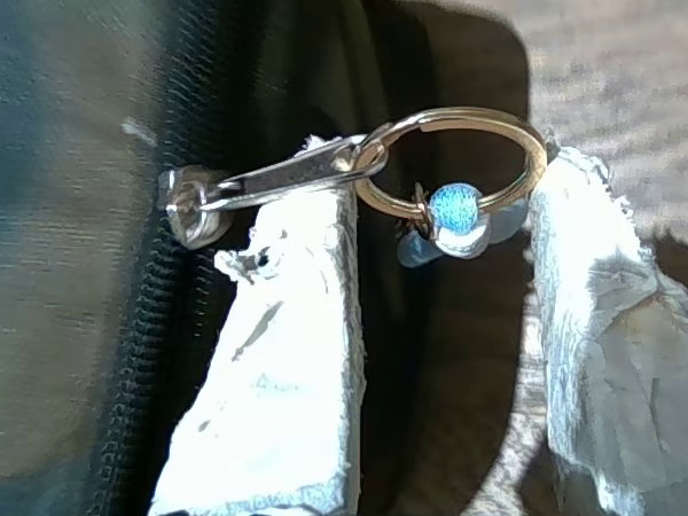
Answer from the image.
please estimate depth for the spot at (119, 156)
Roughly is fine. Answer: The depth is 5 inches.
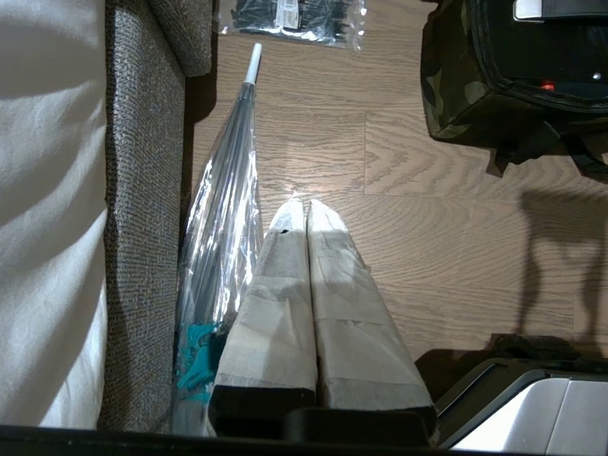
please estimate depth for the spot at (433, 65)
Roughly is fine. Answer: The depth is 24 inches.
